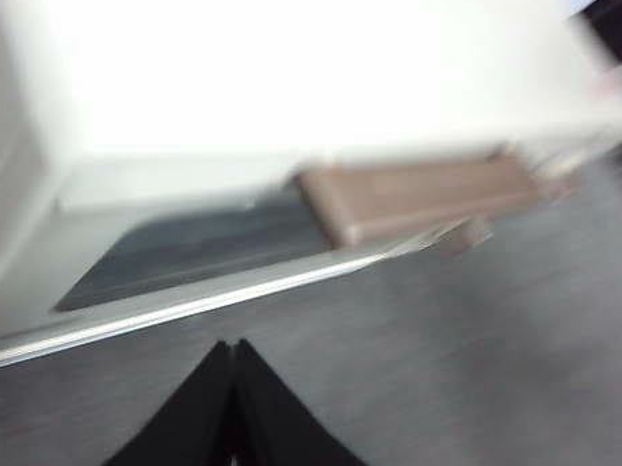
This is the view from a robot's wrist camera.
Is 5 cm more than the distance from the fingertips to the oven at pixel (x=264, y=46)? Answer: no
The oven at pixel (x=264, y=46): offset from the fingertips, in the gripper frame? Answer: right by 0.8 cm, up by 5.4 cm, forward by 7.1 cm
